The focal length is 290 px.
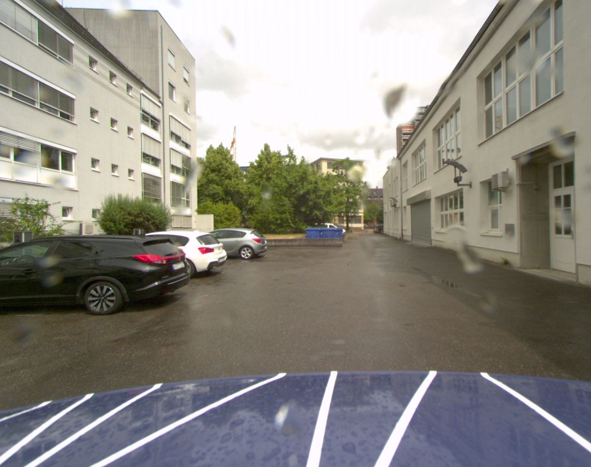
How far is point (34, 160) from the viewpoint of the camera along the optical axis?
16027mm

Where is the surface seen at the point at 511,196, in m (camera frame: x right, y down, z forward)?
(6.99, -1.20, 8.52)

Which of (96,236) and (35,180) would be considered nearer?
(35,180)

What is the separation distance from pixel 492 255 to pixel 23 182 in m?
20.8

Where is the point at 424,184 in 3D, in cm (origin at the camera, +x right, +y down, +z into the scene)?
(930, -345, 1959)

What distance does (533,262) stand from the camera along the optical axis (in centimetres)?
798

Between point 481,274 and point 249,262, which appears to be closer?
point 481,274

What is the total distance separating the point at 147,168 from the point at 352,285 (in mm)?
22458

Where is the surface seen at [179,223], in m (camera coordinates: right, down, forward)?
(-10.76, -1.02, 29.96)

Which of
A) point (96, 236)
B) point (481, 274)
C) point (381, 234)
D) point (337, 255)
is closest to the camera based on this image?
point (481, 274)

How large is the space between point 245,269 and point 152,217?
24.5 ft

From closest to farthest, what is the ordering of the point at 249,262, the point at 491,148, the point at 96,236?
the point at 491,148
the point at 249,262
the point at 96,236

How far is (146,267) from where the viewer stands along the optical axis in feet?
19.6

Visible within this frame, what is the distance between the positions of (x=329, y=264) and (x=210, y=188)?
32606mm

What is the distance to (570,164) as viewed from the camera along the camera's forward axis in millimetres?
6988

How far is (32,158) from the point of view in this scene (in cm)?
1907

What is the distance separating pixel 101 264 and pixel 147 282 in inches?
32.4

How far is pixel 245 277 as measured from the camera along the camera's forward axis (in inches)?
395

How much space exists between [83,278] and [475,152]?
13.1 m

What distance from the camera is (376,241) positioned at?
2823 cm

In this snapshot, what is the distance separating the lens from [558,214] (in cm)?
760

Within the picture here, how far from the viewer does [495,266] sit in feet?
32.1
